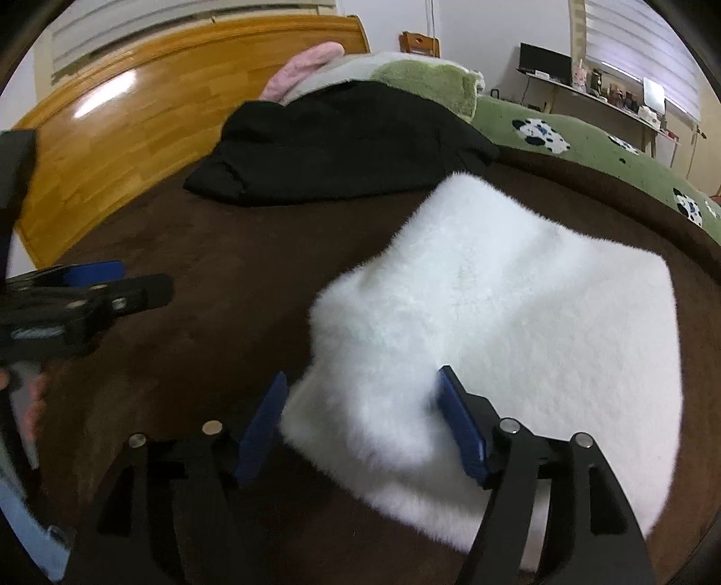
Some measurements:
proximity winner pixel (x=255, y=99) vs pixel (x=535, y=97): Pixel (x=255, y=99)
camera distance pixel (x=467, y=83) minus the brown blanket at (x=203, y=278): 11.0 centimeters
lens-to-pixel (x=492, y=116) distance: 43.8 centimeters
